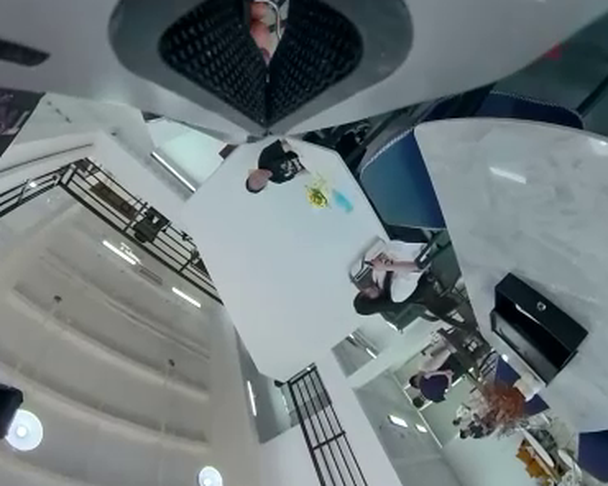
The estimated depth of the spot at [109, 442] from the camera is 2.58 m.
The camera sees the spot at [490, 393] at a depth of 3.37 m.
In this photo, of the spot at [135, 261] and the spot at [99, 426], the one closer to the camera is the spot at [99, 426].
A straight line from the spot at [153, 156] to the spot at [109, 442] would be 4.99 m long.
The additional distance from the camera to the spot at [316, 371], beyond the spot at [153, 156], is 0.90 m.
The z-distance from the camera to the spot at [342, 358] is 4.55 m.
